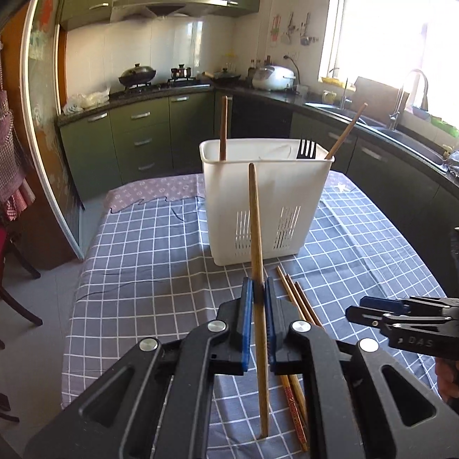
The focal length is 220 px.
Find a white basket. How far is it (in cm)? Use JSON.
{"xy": [291, 184], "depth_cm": 22.6}
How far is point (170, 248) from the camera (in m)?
0.312
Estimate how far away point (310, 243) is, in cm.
35.0
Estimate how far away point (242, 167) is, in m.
0.197
